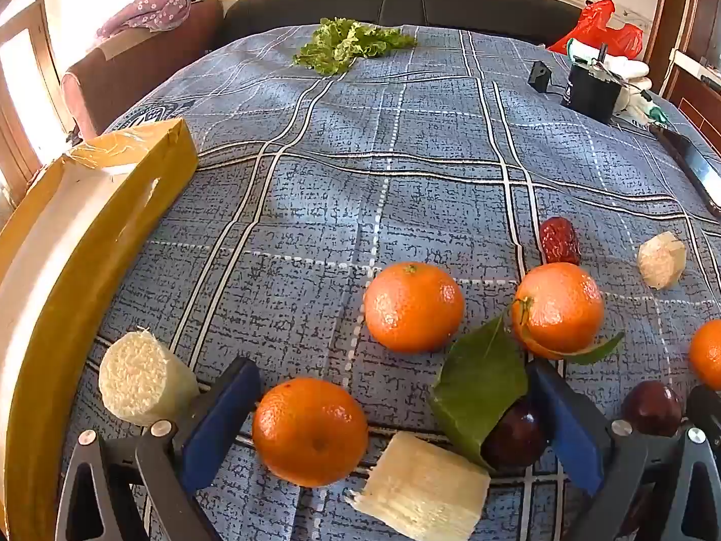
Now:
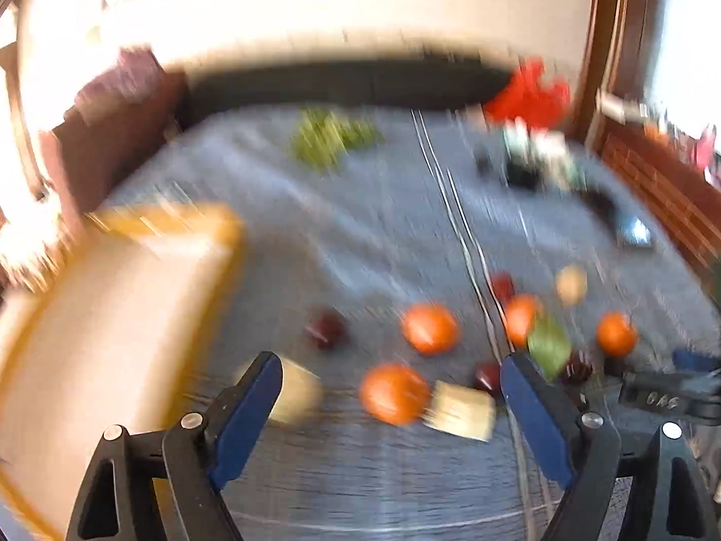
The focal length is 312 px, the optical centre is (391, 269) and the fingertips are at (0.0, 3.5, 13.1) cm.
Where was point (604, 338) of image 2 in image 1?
[704, 359]
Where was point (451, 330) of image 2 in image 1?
[444, 313]
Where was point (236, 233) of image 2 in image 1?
[174, 153]
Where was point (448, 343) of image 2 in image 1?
[432, 337]
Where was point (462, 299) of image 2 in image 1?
[486, 257]
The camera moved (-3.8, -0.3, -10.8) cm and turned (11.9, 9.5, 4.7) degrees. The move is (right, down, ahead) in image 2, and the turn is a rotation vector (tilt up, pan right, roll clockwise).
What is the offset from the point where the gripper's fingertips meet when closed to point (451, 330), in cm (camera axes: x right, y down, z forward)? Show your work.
In image 1: (444, 313)
Lens distortion: small
Without the rotation = (444, 313) rotated by (-11.9, -9.5, -4.7) degrees = (399, 378)
Shift in x = 399 − 451 = -52 px
Pixels from centre = 399 − 391 = 8 px
Depth = (focal length × move right − pixels from centre × move ahead) / shift = (312 × (-3.8) − 8 × (-10.8)) / (-52) = (-1185.6 − (-86.4)) / (-52) = -1099.2 / (-52) = 21.1 cm
Right of the camera ≈ 4.2 cm
Down from the camera ≈ 4.3 cm
Offset = (right, down, depth) − fingertips = (4.2, 4.3, 21.1) − (0.0, 3.5, 13.1) = (4.2, 0.8, 8.0) cm
Between the fingers? no
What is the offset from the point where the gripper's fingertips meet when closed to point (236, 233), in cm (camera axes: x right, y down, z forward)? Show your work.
In image 1: (174, 153)
Lens distortion: too large to triangulate
Estimated depth ≈ 24.8 cm
Right of the camera ≈ -13.6 cm
Down from the camera ≈ -3.2 cm
Offset = (right, down, depth) − fingertips = (-13.6, -3.2, 24.8) − (0.0, 3.5, 13.1) = (-13.6, -6.7, 11.7) cm
Between the fingers? no
